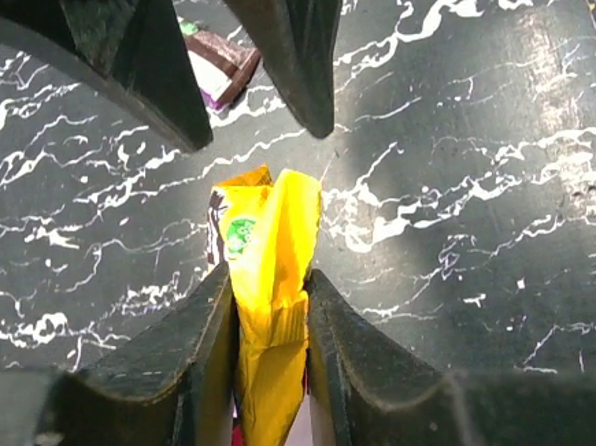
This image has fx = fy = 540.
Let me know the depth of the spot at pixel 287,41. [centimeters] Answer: I'd say 15 cm.
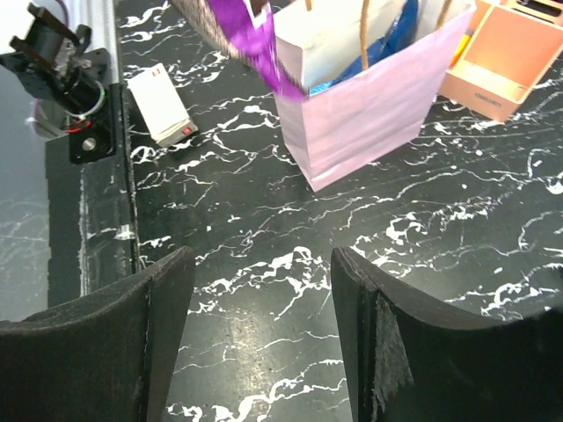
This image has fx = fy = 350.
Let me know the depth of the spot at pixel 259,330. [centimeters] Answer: I'd say 40 cm.
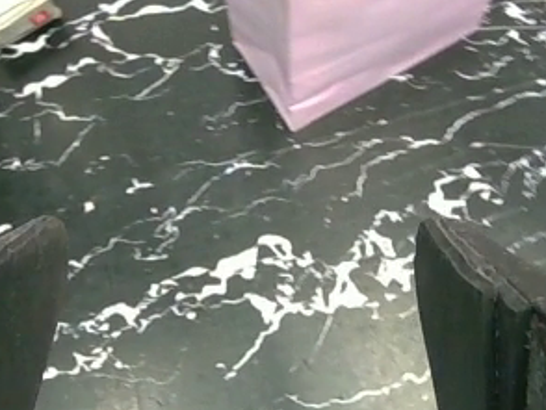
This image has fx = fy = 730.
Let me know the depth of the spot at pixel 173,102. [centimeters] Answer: I'd say 49 cm.
